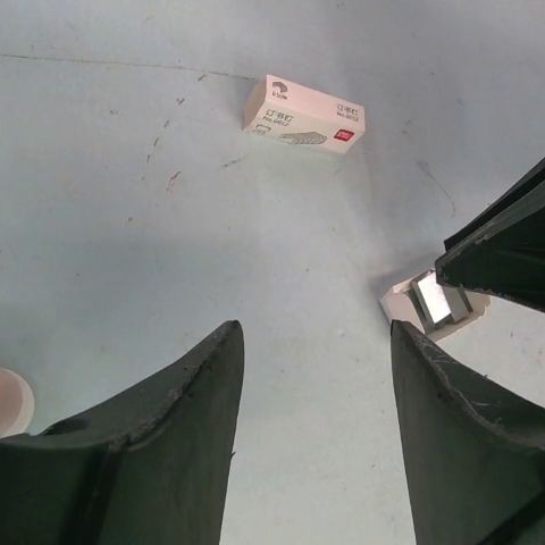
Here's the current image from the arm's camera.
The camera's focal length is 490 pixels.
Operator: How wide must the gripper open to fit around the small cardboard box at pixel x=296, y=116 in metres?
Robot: About 0.028 m across.
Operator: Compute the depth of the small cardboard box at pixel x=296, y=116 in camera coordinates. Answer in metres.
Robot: 0.231 m or so.
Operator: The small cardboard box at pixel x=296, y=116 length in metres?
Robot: Roughly 0.058 m.
